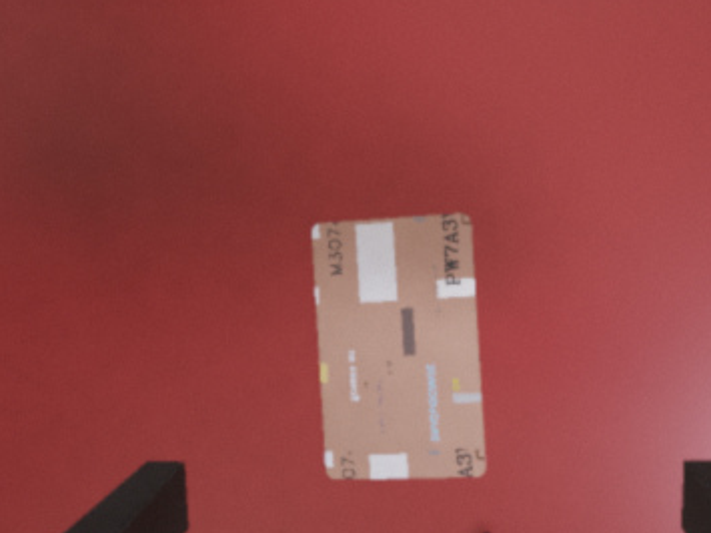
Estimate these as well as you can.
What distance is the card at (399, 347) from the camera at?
24.7 cm
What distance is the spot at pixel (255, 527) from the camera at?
26.3 cm
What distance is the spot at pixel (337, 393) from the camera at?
25.3 cm
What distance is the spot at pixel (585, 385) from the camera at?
23.0 cm
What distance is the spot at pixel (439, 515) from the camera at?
24.5 cm
